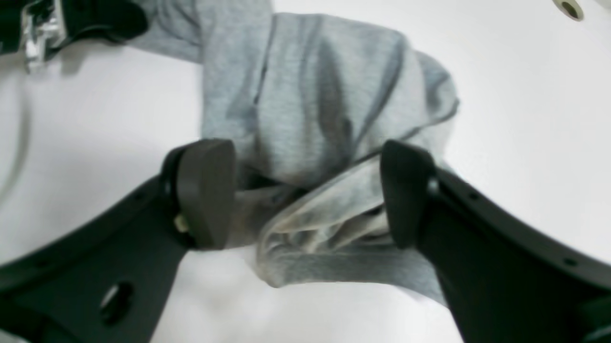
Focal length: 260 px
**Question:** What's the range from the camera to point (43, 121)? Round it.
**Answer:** Approx. 22 centimetres.

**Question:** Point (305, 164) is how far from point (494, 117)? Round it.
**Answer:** Approx. 24 centimetres.

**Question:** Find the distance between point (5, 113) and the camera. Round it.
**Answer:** Approx. 22 centimetres.

